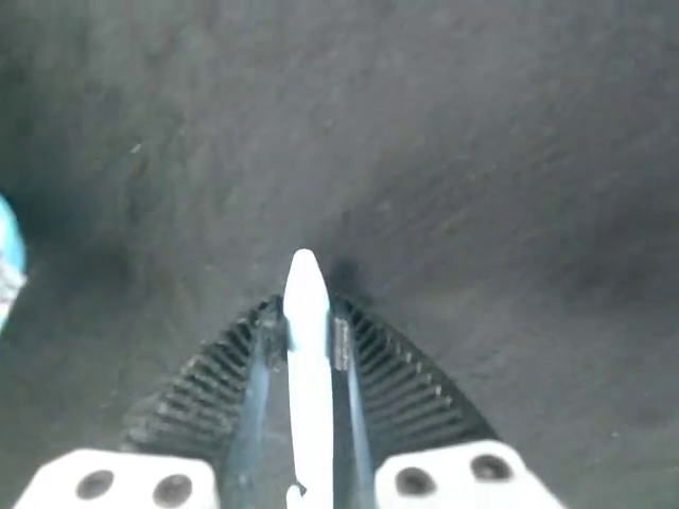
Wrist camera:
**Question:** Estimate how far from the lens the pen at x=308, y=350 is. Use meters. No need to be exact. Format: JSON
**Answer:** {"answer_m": 0.13}

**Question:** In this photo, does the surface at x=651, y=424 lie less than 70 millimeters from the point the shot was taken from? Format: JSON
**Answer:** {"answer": false}

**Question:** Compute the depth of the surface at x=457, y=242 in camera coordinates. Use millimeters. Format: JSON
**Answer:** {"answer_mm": 127}

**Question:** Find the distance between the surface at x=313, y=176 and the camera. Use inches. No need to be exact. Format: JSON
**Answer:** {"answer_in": 5}

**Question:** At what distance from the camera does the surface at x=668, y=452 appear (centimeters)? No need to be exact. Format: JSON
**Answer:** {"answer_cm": 15}

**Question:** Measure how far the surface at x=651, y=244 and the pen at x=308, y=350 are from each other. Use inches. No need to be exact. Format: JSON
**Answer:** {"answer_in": 4}

